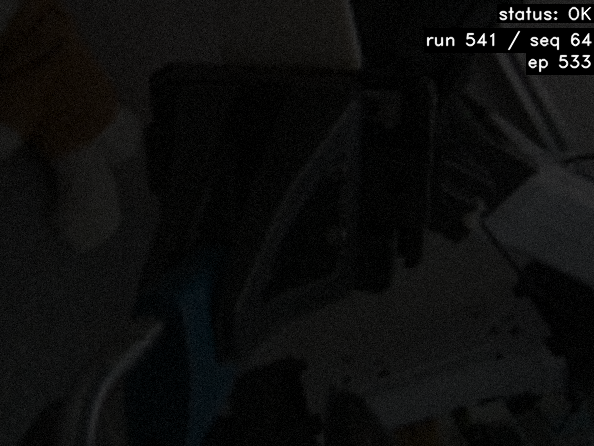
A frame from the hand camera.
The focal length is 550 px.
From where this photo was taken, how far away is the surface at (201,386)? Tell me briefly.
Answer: The surface at (201,386) sits 0.118 meters from the camera.
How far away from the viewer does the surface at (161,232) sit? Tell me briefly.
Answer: Measured from the camera, the surface at (161,232) is 0.138 meters away.
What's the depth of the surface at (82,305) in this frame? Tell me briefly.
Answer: The camera is separated from the surface at (82,305) by 0.512 meters.
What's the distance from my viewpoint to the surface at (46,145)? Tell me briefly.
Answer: Looking through the camera, the surface at (46,145) is about 0.518 meters away.
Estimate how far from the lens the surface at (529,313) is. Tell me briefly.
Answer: The camera sees the surface at (529,313) at a depth of 0.481 meters.
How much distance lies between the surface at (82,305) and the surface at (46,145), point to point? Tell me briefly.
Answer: Measured in 3D, the distance from the surface at (82,305) to the surface at (46,145) is 0.153 meters.
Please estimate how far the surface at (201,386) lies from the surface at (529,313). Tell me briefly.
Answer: A string stretched from the surface at (201,386) to the surface at (529,313) would measure 0.413 meters.
